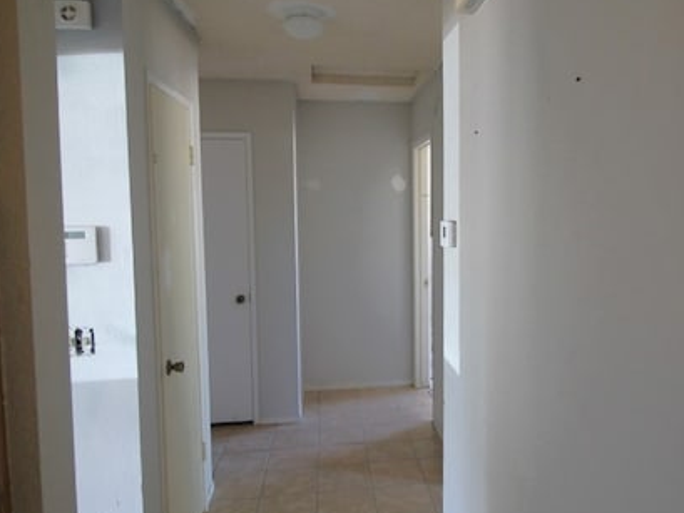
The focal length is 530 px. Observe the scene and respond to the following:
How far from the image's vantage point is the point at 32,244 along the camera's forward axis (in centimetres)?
90

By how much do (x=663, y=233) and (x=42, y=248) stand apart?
3.17ft

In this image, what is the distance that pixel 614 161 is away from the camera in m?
0.81

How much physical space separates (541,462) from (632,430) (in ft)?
1.28

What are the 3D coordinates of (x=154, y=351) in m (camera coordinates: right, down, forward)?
(-0.72, 0.38, 2.21)

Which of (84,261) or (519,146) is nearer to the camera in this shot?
(519,146)

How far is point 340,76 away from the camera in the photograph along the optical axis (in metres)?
3.95

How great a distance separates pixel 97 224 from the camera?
1.98m

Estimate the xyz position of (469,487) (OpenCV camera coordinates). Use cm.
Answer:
(43, 77, 172)

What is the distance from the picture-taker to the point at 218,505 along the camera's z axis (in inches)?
119

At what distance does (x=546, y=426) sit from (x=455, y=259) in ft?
3.22

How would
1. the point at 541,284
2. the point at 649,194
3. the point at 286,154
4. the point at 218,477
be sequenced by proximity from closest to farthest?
1. the point at 649,194
2. the point at 541,284
3. the point at 218,477
4. the point at 286,154

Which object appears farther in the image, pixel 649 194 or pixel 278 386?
pixel 278 386

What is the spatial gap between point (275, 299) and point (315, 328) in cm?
86

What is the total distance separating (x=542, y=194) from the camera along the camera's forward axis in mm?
1085

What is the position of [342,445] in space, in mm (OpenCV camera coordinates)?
(17, 1308, 3689)

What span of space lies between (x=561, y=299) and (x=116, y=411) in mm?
1679

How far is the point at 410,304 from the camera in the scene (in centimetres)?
476

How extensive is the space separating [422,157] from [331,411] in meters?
2.28

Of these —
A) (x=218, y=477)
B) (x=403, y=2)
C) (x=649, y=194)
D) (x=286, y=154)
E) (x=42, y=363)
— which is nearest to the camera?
(x=649, y=194)

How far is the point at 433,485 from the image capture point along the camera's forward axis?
3.06 m

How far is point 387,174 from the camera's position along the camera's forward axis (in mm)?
4698

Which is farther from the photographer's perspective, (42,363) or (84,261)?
(84,261)
